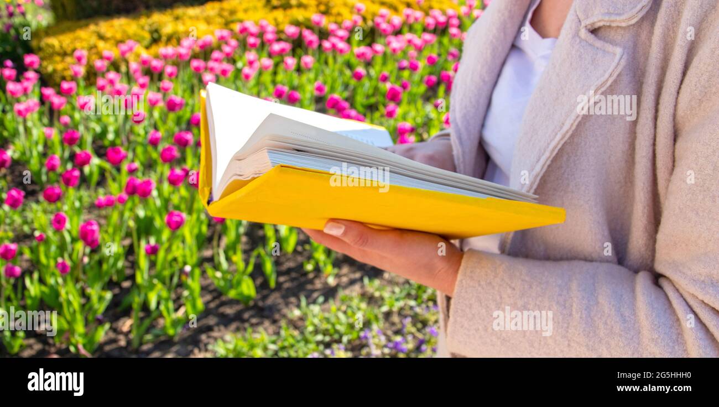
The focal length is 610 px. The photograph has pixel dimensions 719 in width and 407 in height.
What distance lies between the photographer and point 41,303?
2357 mm

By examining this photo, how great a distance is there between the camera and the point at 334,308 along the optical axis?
246cm

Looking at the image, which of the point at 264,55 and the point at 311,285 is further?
the point at 264,55

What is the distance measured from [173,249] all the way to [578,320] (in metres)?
1.78

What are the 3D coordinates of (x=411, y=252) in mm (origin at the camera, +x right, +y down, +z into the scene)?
(87, 83, 1021)

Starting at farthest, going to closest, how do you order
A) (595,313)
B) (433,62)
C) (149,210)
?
1. (433,62)
2. (149,210)
3. (595,313)

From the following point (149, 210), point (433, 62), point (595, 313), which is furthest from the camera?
point (433, 62)

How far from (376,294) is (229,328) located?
0.63 metres

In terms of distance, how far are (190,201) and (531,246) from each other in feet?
5.87

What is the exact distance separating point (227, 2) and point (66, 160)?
236 cm

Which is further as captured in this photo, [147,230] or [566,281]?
[147,230]

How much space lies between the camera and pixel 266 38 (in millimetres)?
3621

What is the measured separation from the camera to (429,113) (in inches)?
145

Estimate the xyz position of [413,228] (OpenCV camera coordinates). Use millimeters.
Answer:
(91, 43, 1026)

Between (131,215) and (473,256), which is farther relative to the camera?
(131,215)

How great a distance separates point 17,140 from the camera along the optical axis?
3035 millimetres

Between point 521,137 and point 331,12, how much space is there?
12.7 ft

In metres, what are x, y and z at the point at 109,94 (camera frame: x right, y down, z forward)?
(-1.32, -0.58, 3.20)

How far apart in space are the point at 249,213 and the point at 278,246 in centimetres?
156

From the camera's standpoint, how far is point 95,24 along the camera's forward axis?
467 centimetres

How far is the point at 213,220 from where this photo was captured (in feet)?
9.48

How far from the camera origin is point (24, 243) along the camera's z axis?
2.68 meters

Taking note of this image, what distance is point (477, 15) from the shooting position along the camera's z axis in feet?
15.2
